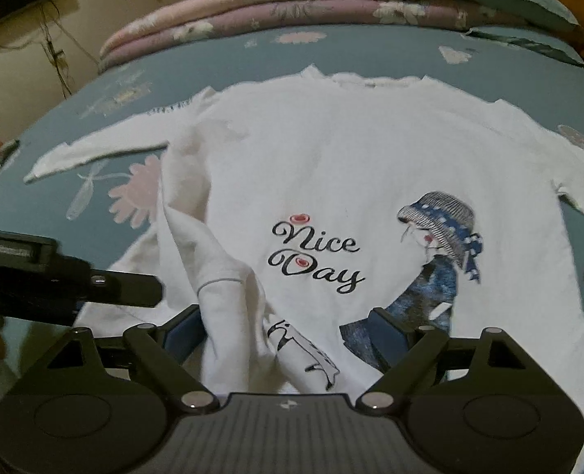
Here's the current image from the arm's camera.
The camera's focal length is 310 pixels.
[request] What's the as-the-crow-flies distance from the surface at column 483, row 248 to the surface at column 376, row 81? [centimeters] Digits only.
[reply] 31.4
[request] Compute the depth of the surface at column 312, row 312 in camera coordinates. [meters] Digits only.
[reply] 0.181
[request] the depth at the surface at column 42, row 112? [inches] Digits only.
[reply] 48.4
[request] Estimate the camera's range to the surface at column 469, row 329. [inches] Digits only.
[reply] 6.1
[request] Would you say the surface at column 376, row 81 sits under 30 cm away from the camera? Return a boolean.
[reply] false
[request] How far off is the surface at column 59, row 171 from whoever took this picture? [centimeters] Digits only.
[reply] 41.1
